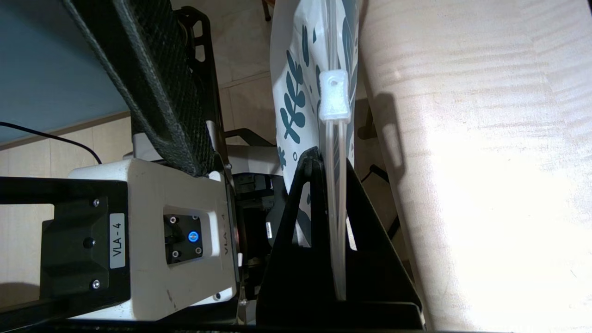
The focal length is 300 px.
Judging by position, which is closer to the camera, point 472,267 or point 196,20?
point 472,267

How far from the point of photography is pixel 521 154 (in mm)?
241

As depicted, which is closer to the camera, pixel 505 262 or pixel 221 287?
pixel 505 262

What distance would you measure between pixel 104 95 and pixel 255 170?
2.461 feet

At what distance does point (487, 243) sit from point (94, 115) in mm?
1489

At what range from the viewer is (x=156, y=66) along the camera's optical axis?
0.064 meters

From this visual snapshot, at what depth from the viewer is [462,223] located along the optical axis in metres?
0.241

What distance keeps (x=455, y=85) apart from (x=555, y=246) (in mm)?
149

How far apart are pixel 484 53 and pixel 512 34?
3.0 centimetres

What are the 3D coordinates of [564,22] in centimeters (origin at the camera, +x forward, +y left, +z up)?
(25.5, -23.0, 12.2)

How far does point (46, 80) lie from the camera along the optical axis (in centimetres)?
97.5

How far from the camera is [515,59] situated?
25.6cm

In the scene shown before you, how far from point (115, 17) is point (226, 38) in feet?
4.531

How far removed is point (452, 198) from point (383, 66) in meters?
0.136

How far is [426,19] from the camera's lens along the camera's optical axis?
27.7 cm

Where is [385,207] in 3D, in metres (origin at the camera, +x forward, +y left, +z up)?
(1.007, -0.295, -0.145)

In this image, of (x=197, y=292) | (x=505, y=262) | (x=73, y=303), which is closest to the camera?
(x=73, y=303)

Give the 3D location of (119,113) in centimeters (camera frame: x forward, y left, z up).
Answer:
(130.4, 79.0, 22.4)

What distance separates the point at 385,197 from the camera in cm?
101.2

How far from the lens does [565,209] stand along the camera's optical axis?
22.8 centimetres

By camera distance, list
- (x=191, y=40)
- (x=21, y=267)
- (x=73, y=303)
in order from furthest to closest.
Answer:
(x=21, y=267)
(x=191, y=40)
(x=73, y=303)

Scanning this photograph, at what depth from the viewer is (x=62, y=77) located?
3.208ft

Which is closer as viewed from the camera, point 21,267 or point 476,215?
point 476,215
